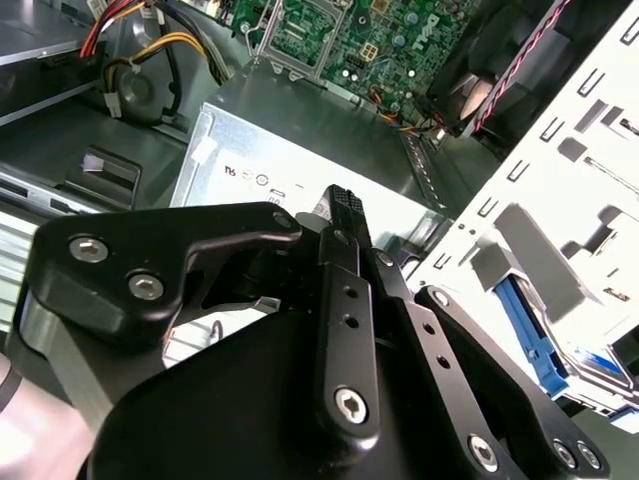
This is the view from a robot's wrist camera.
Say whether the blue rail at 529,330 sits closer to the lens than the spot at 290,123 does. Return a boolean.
False
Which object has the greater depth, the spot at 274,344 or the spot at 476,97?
spot at 476,97
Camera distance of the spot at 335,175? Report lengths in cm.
20.6
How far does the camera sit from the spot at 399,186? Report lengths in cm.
22.1
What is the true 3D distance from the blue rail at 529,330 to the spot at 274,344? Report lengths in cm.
31.7
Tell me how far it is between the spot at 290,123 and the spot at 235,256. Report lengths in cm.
13.4
